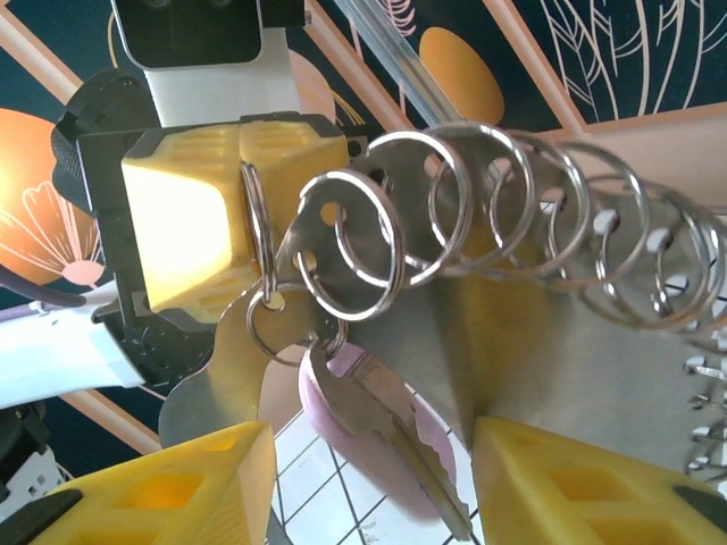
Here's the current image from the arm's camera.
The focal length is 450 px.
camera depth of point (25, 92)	0.63 m
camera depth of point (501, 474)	0.07 m
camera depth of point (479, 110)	0.72 m
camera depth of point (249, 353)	0.13 m
